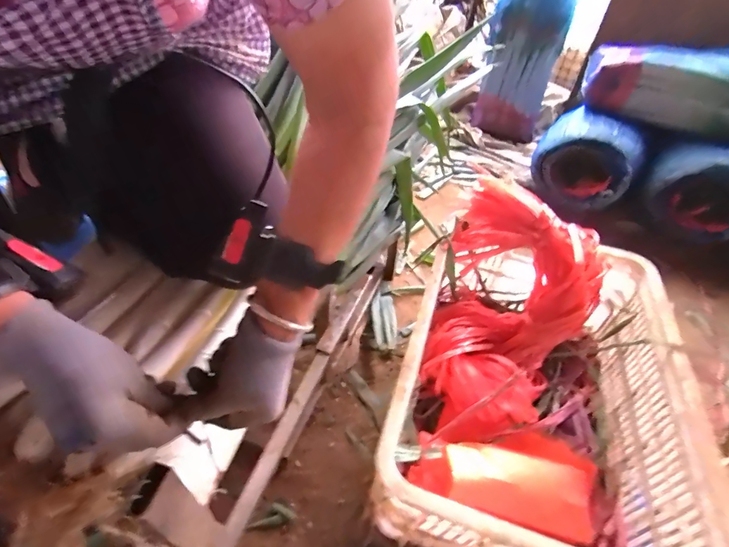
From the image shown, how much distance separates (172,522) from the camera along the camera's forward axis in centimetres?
34.4

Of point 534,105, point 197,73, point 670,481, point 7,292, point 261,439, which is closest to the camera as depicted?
point 7,292

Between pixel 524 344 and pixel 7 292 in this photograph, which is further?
pixel 524 344

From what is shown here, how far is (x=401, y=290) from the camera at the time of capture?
37.34 inches

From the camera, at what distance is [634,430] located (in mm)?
557

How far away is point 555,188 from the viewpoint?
1.239 metres

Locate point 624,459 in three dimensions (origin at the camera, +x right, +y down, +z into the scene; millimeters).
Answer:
(367, 263, 557)

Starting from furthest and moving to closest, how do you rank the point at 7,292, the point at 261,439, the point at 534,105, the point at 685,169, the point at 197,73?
the point at 534,105, the point at 685,169, the point at 261,439, the point at 197,73, the point at 7,292

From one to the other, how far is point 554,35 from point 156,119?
1614mm

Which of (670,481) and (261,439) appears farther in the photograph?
(261,439)

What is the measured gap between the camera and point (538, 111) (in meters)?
1.590

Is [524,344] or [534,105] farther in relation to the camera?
[534,105]

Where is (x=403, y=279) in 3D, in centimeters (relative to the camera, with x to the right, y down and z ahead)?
(9.9, 1.7, 101.6)

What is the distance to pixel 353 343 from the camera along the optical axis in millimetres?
854

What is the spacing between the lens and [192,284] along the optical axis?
429 mm

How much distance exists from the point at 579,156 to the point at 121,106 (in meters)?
1.211

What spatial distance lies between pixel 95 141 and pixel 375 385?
61.7 centimetres

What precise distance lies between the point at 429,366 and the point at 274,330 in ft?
1.167

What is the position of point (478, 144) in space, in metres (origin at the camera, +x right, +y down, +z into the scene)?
(0.446, -0.503, 1.546)

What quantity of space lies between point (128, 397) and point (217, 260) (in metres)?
0.121

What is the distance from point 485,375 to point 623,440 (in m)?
0.208

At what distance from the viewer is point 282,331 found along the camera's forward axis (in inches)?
12.38

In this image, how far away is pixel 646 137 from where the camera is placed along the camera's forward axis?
1.147 metres
